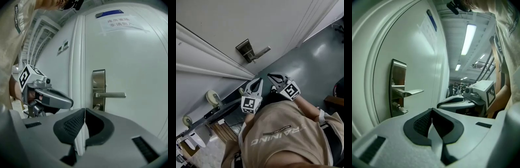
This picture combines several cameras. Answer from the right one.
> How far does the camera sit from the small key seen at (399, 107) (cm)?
17.2 centimetres, roughly.
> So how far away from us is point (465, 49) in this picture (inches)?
The depth is 50.7 inches.
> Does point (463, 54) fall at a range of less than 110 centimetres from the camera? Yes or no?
No
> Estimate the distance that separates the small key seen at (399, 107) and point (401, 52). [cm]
Straight line: 24.5 centimetres.
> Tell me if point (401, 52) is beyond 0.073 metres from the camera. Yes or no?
Yes
